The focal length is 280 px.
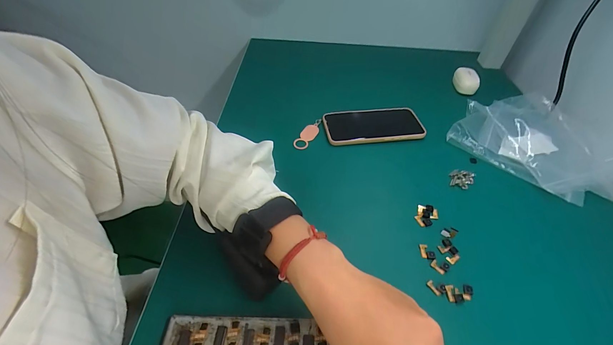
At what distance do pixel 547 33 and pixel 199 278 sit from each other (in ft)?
3.02

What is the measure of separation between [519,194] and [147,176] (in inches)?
18.89

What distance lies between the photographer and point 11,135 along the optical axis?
0.573 feet

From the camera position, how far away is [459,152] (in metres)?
0.45

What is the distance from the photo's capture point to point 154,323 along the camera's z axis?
29.2 centimetres

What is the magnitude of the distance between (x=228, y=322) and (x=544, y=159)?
19.49 inches

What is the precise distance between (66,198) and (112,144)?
0.163 feet

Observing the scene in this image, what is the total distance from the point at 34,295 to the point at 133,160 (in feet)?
0.35

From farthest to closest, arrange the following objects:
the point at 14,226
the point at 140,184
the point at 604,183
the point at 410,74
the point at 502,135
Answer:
the point at 410,74 > the point at 502,135 > the point at 604,183 > the point at 140,184 > the point at 14,226

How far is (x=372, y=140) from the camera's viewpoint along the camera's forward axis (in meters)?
0.45

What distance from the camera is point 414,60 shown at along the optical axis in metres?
0.62

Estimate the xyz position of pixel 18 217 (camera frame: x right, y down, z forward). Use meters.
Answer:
(-0.190, 0.030, 0.186)

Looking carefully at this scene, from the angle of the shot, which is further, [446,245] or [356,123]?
[356,123]

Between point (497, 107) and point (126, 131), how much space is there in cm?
55.9

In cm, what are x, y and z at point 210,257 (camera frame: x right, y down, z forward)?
(-10.4, 9.2, 30.5)

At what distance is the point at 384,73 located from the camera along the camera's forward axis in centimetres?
61.7

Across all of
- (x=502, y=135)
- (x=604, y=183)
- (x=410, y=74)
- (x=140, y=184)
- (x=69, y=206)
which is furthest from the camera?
(x=410, y=74)

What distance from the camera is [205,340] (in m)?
0.26

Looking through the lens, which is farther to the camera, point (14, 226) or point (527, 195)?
point (527, 195)

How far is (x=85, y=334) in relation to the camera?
195 mm

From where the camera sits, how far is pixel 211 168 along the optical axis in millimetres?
256

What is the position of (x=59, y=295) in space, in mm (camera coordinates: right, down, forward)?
(-159, 79, 182)

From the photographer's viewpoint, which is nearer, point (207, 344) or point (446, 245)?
point (207, 344)
